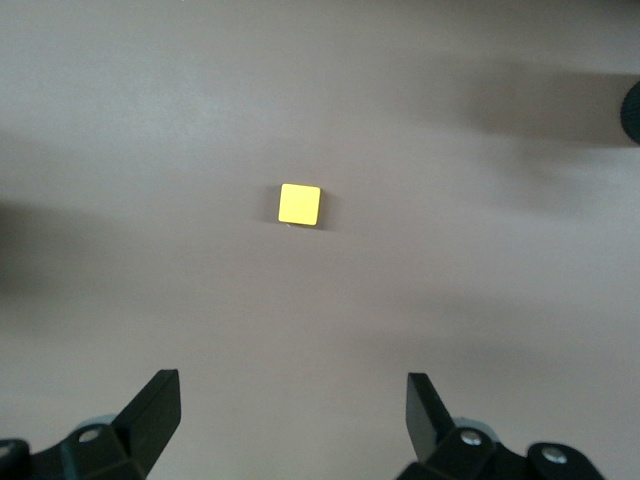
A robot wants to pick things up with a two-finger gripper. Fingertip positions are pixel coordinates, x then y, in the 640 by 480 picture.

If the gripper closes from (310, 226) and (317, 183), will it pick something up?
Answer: Yes

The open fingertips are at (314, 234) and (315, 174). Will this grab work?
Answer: Yes

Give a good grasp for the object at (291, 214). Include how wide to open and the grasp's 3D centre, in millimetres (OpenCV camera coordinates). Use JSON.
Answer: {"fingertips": [[276, 200], [326, 206]], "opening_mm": 70, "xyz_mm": [-30, -53, 538]}

